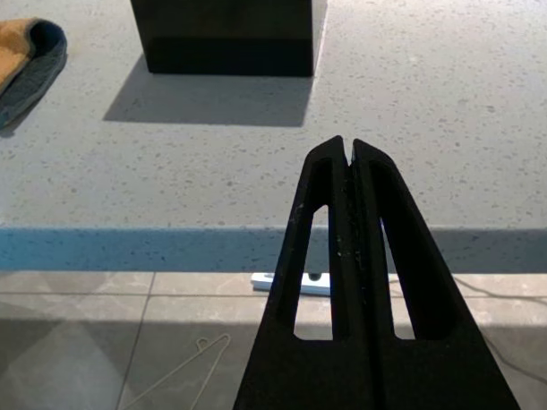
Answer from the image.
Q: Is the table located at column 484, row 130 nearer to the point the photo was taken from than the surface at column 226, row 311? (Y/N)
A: Y
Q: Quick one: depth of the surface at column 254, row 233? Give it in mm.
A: 343 millimetres
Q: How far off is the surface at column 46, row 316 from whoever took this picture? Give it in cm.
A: 145.8 centimetres
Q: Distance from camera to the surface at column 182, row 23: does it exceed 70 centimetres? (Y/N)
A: N
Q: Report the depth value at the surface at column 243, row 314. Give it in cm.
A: 140.7 centimetres
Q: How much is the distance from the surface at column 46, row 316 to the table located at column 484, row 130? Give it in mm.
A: 1317 millimetres
